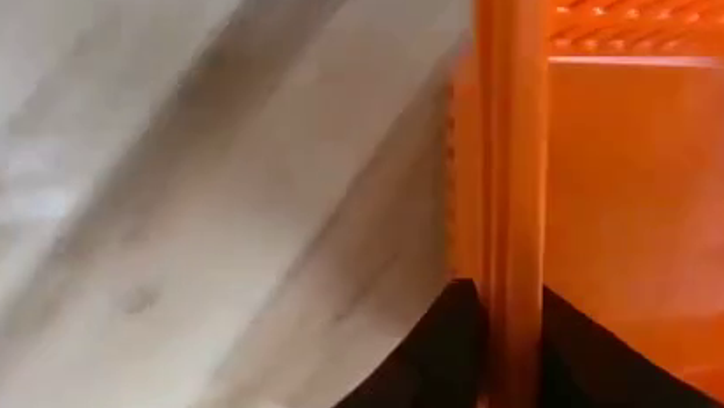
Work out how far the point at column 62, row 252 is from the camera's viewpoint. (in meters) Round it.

0.12 meters, roughly.

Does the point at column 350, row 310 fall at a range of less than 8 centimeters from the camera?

No.

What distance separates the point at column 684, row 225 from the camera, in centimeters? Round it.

Somewhere near 16 centimeters.

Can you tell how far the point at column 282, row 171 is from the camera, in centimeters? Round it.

Looks like 12 centimeters.

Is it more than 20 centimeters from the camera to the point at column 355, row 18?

No.

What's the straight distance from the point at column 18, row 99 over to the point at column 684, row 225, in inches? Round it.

About 7 inches.

